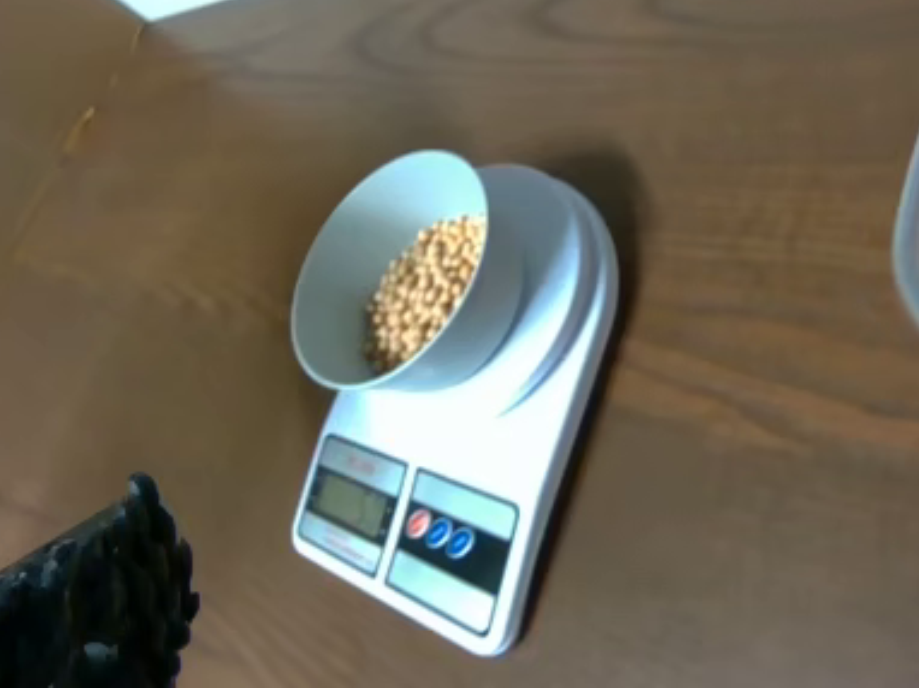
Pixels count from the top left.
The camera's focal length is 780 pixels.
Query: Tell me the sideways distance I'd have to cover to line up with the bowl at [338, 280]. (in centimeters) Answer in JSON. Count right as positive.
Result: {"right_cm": -10.5}
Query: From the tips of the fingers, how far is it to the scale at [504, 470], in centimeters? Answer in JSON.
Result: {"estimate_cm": 25.7}
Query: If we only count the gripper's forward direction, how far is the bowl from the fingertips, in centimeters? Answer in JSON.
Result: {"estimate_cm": 28.2}
